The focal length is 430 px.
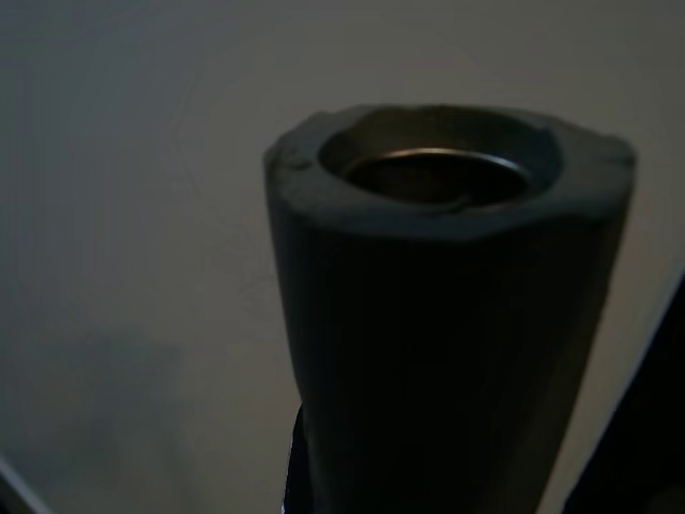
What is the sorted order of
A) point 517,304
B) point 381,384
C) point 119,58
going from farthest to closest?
point 119,58 > point 517,304 > point 381,384

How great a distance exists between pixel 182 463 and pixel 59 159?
39.8 cm

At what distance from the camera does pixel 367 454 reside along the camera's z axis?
87mm

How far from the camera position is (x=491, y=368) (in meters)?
0.10

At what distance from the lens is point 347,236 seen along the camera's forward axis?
3.87 inches

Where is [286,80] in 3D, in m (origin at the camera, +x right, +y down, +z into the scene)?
(-0.043, -0.129, 0.332)

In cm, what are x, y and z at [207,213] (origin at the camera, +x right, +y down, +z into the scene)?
(-12.8, -3.5, 41.0)

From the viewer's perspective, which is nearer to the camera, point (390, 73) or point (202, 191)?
point (390, 73)

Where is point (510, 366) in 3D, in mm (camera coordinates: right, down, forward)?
(43, 30, 113)

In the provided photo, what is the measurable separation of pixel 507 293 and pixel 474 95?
0.609 feet

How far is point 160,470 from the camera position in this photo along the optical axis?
560 millimetres

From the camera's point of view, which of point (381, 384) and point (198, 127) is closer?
point (381, 384)

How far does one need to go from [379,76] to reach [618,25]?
5.32 inches

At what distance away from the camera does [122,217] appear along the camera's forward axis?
0.48 meters

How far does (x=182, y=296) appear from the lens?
45.7cm

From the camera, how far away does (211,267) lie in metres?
0.42

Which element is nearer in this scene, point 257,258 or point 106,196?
point 257,258

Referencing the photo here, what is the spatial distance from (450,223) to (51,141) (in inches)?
22.84

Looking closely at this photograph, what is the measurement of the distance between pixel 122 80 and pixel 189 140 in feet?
0.36

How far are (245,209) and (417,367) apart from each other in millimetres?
321

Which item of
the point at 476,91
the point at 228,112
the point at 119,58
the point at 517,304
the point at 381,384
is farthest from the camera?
the point at 119,58

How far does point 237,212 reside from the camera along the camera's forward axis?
38.9 cm

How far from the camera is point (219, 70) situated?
14.35 inches
